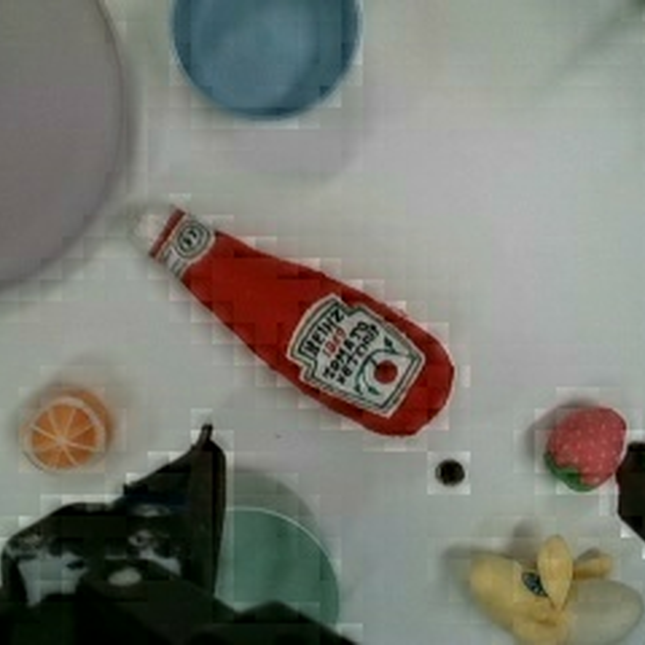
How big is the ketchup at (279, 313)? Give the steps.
Physical span ≈ 20.6 cm
Opposite edges: (141, 237), (444, 405)
Span in pixels = √((444 − 141)² + (405 − 237)²) = 346 px
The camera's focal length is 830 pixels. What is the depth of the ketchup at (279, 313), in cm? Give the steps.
Distance = focal length × physical span / span in pixels = 830 × 20.6 / 346 = 49.4 cm
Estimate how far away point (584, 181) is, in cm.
52.4
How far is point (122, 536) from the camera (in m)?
0.113
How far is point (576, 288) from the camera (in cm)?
51.8
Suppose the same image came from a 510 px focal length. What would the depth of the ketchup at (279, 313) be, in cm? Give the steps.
Distance = focal length × physical span / span in pixels = 510 × 20.6 / 346 = 30.4 cm
